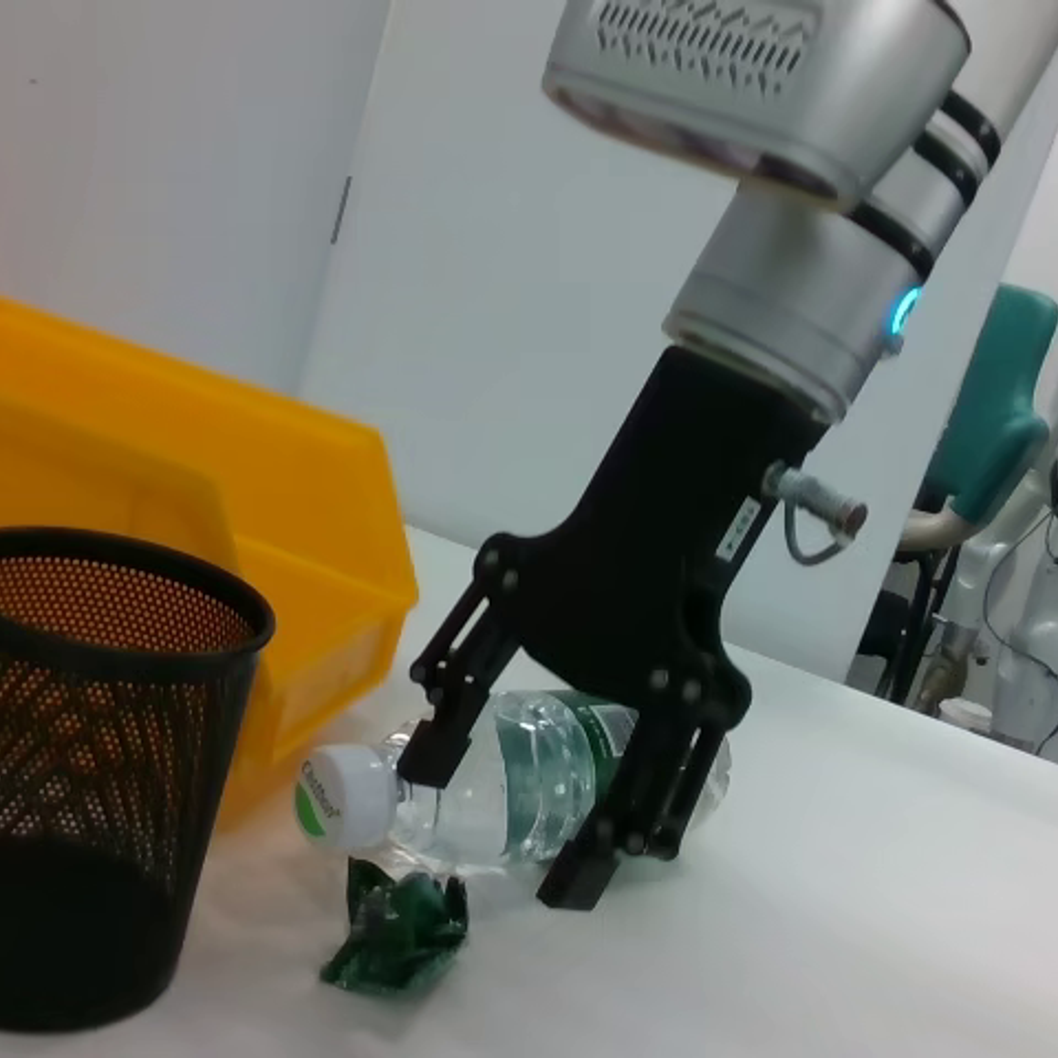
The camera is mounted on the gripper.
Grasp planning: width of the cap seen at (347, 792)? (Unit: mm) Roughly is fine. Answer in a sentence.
I'd say 32 millimeters.
